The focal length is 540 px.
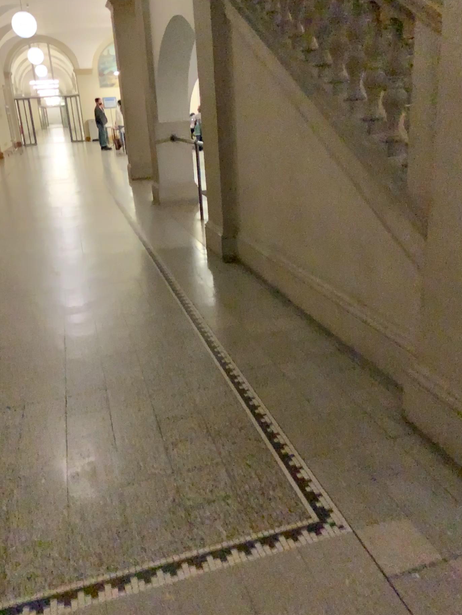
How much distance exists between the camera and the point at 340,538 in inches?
69.4

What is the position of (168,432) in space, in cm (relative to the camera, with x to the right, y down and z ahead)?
(-28, 56, 239)

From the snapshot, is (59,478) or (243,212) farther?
(243,212)

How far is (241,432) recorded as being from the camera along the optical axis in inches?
92.8

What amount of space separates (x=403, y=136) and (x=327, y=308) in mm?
1146

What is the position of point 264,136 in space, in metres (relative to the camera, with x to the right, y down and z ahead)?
(0.24, -1.23, 3.85)

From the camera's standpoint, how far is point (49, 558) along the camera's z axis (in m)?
1.74

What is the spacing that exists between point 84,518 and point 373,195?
190cm

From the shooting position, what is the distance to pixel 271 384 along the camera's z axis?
2747 mm

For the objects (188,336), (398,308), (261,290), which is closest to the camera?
(398,308)

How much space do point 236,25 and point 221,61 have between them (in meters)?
0.57

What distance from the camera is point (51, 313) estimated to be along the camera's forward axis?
12.9ft

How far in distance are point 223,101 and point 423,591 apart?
416cm

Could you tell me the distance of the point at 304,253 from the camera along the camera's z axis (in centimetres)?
347

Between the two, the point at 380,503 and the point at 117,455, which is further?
the point at 117,455

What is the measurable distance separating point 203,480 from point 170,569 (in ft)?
1.41

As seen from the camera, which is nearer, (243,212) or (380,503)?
(380,503)

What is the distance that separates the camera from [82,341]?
3.42 meters

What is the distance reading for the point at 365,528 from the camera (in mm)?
1795

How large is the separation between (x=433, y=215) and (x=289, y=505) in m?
1.18

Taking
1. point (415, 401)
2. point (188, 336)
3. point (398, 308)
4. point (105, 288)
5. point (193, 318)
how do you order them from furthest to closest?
point (105, 288) > point (193, 318) > point (188, 336) > point (398, 308) > point (415, 401)

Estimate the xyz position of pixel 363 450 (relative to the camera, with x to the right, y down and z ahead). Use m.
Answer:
(0.54, 0.58, 2.19)

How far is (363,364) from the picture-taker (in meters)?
2.90
